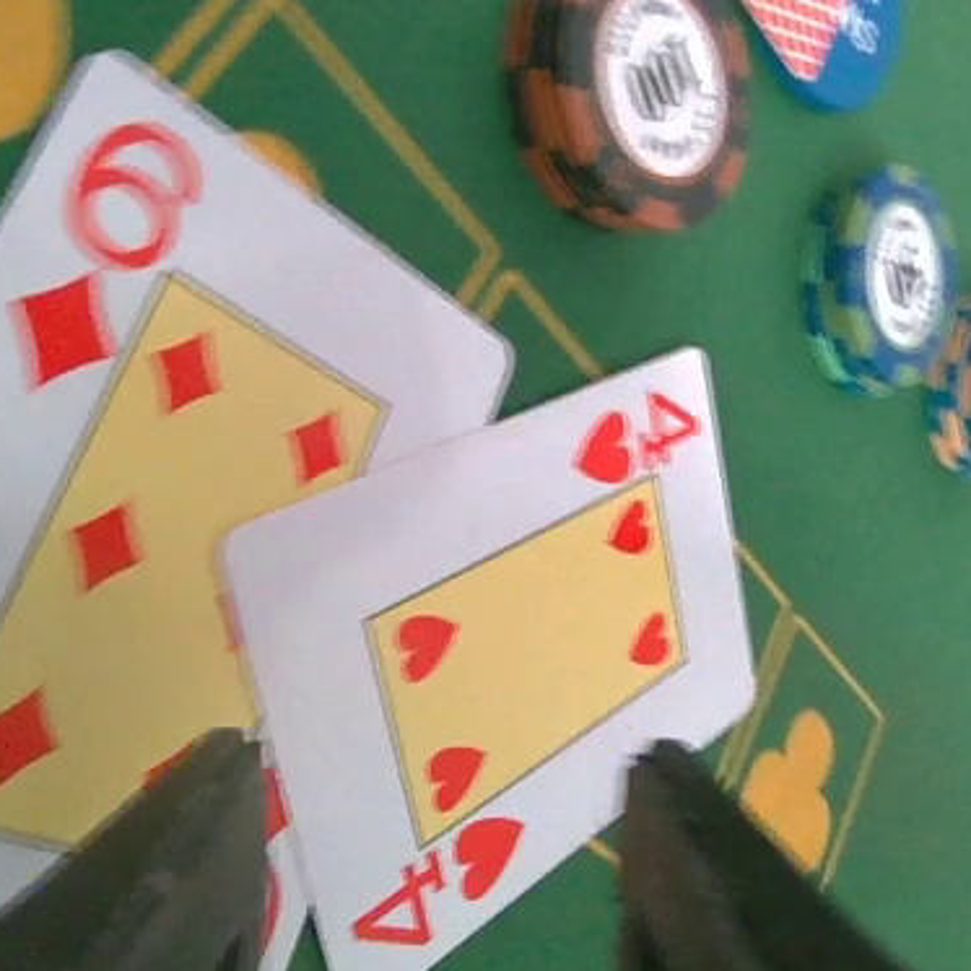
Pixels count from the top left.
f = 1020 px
**how much do we translate the arm in the plane normal to the approach direction to target the chips @ (629,81)
Answer in a sentence.**
Go 22 mm right and 56 mm up.

**How far ahead of your fingertips is the chips @ (629,81), counting only the way the gripper faces? Answer in a sentence.**
It's 70 mm.

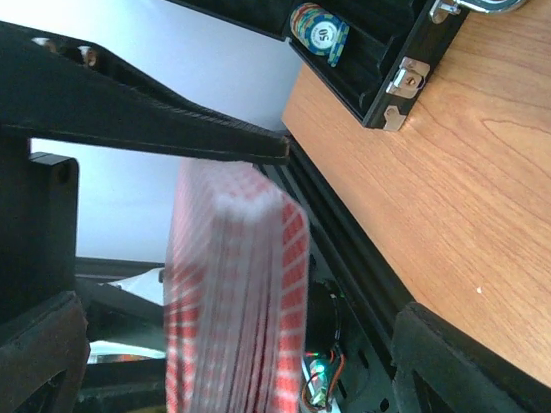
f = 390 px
**how much do we translate the arm in the plane normal to the approach direction to target the deck @ (238,274)
Answer in a sentence.**
Go 1 mm left and 30 mm up.

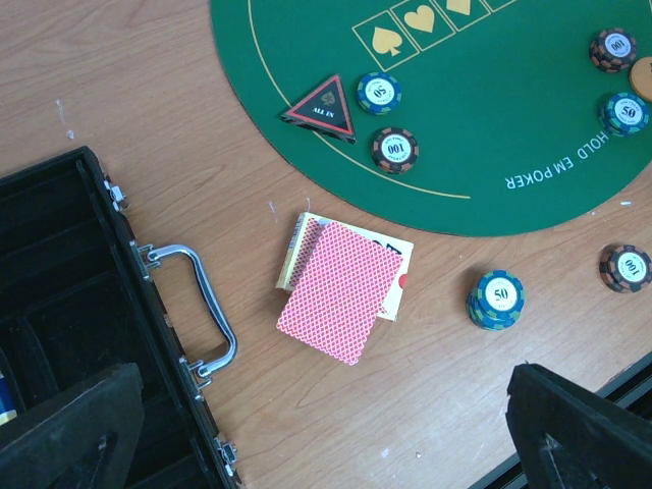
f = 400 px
**how much do we translate the arm in the plane normal to the approach direction to target the black triangle marker @ (323,105)
Answer in a sentence.**
Go 2 mm left and 37 mm up.

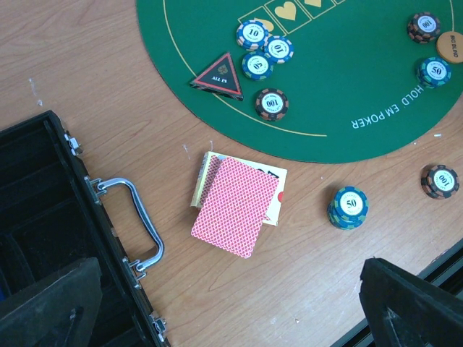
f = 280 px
**how much do we translate the arm in the plane normal to the approach direction to target the brown chip
Answer in a sentence.**
Go 50 mm right and 5 mm up.

